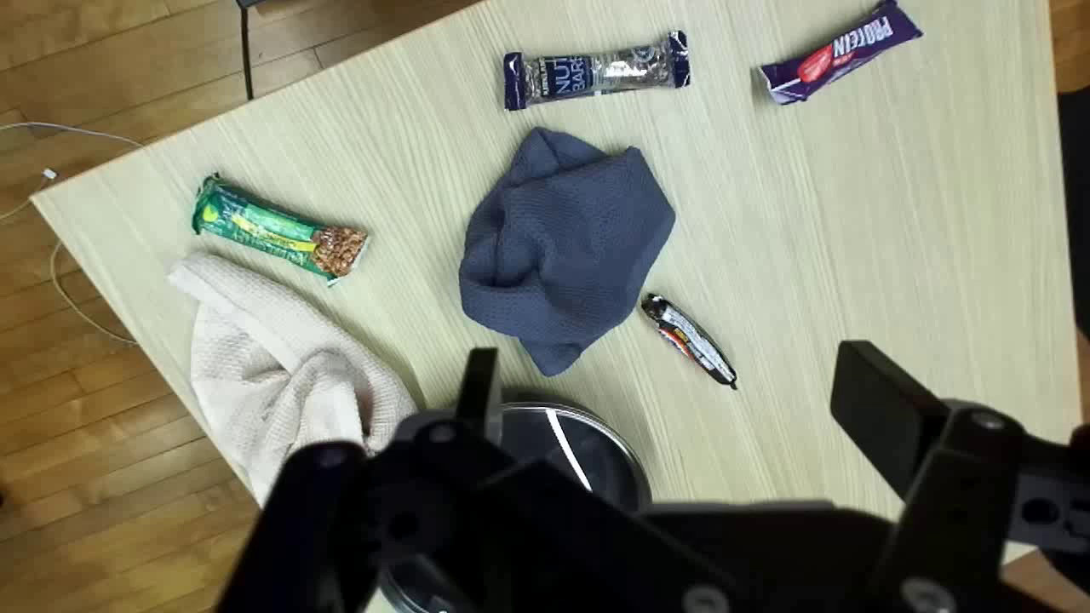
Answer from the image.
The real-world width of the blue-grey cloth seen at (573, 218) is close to 18 centimeters.
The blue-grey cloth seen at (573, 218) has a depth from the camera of 55 centimeters.
